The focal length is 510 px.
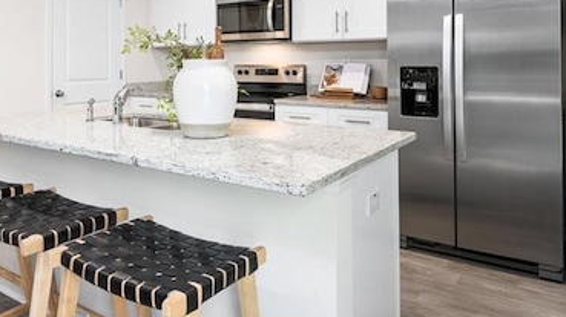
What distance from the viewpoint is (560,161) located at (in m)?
3.09

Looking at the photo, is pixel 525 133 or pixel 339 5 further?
pixel 339 5

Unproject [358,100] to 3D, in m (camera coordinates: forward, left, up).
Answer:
(4.09, -0.56, 0.46)

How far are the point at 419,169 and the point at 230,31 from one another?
6.96 ft

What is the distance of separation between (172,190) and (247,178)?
2.04ft

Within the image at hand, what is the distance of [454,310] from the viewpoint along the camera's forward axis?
273 cm

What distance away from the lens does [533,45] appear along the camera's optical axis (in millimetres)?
3064

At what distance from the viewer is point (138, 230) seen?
1.56 metres

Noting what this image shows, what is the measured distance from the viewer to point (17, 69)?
386 centimetres

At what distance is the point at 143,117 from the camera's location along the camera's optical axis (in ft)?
8.51

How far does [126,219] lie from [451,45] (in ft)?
7.55

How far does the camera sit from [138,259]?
1365 mm

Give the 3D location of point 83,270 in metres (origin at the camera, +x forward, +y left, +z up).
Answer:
(1.32, 0.53, -0.30)

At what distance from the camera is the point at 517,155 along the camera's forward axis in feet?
10.4

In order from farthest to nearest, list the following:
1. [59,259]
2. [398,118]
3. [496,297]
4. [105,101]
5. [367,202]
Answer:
[105,101] → [398,118] → [496,297] → [367,202] → [59,259]

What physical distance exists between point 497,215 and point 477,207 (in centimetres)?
11

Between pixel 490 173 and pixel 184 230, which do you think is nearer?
pixel 184 230

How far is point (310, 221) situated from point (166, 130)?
839 mm

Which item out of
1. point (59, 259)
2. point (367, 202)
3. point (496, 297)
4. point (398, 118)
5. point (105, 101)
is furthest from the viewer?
point (105, 101)

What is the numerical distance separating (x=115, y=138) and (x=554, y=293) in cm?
246

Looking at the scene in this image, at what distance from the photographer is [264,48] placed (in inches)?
192

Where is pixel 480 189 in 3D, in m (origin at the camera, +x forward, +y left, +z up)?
(3.30, -1.15, -0.17)
